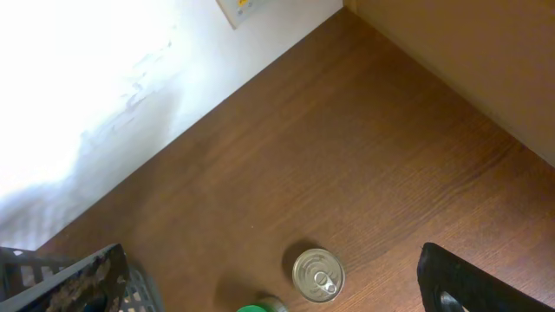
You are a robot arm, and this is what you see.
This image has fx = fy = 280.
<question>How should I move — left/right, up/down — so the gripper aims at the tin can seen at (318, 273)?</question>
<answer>0.063 m to the right and 0.258 m down</answer>
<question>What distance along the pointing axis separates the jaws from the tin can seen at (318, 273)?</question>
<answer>0.232 m</answer>
